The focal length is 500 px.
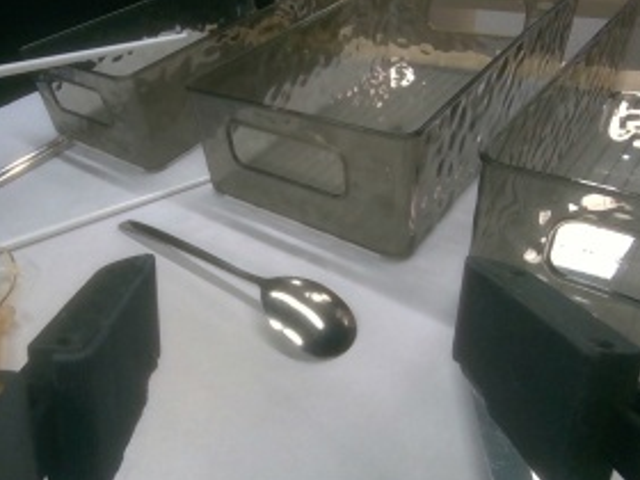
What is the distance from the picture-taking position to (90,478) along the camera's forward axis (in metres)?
0.064

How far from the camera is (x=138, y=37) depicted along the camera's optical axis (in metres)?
0.478

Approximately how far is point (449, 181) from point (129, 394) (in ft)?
0.785

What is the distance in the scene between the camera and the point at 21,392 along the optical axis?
0.187 feet

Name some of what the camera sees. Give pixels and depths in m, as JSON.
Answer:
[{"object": "metal spoon", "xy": [296, 309], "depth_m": 0.241}]

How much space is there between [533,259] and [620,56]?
222 mm

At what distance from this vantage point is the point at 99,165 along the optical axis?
0.385 metres

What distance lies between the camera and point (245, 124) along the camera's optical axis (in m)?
0.283

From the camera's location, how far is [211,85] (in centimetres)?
31.5

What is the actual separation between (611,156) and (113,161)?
357mm

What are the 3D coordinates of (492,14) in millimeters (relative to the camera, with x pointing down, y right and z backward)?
(-185, 140, -432)

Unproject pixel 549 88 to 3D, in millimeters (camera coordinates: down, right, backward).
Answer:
(-73, 109, -255)

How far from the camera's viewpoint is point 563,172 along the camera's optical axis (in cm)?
32.8

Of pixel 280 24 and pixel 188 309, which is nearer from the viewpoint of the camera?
pixel 188 309

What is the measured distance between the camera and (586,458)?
7.4cm

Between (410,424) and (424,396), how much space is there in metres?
0.015

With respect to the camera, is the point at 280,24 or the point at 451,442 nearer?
the point at 451,442

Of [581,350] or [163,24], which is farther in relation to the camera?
[163,24]
